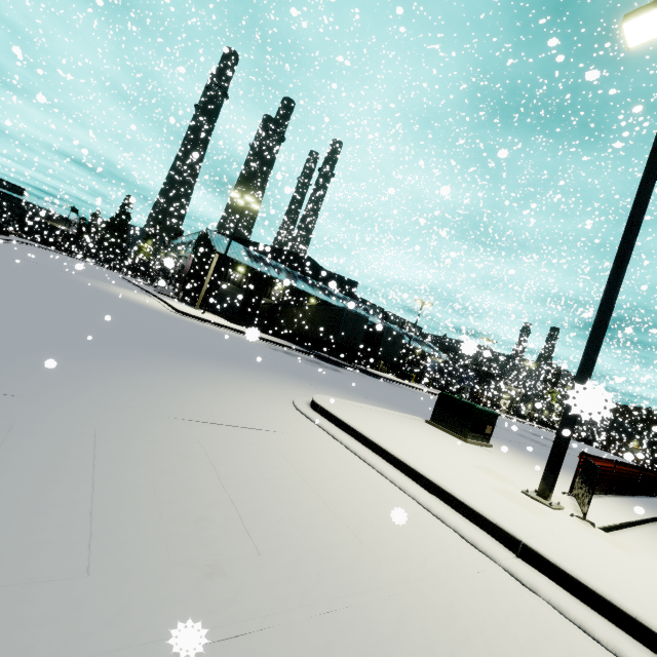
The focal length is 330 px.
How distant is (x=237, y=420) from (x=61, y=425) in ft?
7.53

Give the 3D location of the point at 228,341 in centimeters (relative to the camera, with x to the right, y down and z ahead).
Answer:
(-481, 62, 1578)

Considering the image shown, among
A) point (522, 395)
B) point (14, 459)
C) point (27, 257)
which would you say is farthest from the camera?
point (522, 395)

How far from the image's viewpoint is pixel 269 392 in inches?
308

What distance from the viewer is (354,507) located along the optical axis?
3.63m

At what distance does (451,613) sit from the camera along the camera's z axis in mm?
2488

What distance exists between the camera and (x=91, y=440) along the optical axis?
3.05 m

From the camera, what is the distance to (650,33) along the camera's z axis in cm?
694

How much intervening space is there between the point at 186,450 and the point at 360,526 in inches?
77.9

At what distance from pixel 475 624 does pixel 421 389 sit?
3423 cm

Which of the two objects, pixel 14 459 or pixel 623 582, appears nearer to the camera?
pixel 14 459

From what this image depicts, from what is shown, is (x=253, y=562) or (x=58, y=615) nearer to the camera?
(x=58, y=615)

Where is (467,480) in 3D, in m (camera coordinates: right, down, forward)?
(2.28, 2.50, 5.38)

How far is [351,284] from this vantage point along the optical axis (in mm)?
45625

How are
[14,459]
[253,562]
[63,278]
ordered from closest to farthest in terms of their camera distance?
1. [253,562]
2. [14,459]
3. [63,278]

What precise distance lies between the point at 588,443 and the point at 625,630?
79174mm

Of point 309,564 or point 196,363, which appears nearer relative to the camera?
point 309,564

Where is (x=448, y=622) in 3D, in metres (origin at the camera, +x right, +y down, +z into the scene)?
(0.87, 2.14, 2.39)

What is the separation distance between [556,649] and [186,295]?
35.3 meters

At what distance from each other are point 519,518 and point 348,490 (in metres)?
2.44

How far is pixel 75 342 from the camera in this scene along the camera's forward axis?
20.1 feet

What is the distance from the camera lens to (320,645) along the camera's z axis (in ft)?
6.10

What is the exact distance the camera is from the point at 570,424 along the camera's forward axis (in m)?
5.77
